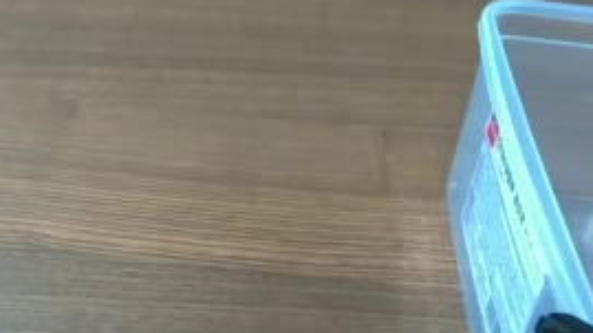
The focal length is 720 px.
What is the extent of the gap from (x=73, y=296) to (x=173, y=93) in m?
0.14

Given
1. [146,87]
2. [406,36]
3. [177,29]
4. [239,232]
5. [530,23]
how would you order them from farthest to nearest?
[406,36] > [177,29] > [146,87] > [239,232] > [530,23]

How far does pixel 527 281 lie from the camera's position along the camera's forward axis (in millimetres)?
233

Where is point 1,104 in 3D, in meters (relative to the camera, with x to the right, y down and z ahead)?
(-0.156, -0.032, 0.361)

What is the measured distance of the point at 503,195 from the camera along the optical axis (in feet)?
0.85

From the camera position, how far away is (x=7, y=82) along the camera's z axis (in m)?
0.37

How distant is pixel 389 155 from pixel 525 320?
15.3cm

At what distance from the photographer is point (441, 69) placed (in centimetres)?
44.2

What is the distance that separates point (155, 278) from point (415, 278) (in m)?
0.11

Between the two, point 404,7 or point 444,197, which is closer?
point 444,197

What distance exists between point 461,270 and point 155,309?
5.14 inches

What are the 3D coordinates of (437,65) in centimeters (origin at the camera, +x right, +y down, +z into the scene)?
(8.4, -6.2, 44.5)

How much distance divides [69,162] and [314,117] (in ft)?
0.44

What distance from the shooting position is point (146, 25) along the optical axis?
0.43 metres

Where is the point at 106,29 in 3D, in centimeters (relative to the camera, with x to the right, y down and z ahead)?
(-11.7, -8.4, 42.4)

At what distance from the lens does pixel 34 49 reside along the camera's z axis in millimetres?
399

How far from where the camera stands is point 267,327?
291 millimetres

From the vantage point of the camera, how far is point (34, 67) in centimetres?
38.7

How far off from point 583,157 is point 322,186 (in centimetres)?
11.8

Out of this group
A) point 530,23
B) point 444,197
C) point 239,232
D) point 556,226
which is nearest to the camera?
point 556,226

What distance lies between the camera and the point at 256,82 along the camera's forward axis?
16.00 inches

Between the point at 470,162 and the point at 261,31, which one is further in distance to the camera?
the point at 261,31

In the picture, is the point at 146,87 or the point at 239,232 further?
the point at 146,87
